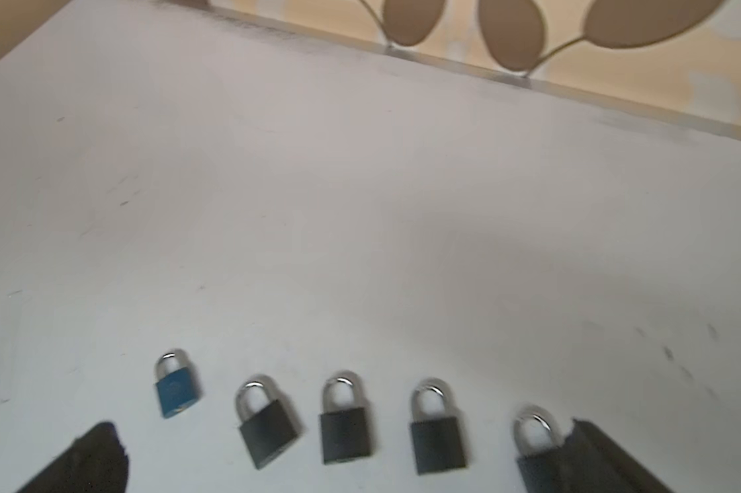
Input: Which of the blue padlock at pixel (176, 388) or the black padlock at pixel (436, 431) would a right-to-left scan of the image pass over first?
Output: the black padlock
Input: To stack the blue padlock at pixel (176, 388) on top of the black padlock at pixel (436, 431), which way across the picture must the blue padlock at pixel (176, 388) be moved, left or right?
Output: right
